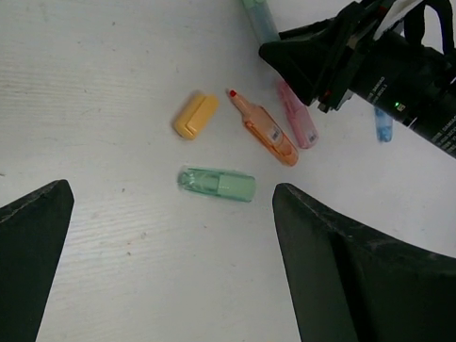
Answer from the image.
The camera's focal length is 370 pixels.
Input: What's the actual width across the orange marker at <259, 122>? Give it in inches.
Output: 1.0 in
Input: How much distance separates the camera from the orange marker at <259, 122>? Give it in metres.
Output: 0.376 m
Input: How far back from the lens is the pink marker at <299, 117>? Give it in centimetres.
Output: 40.8 cm
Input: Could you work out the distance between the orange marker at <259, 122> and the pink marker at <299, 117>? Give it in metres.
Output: 0.060 m
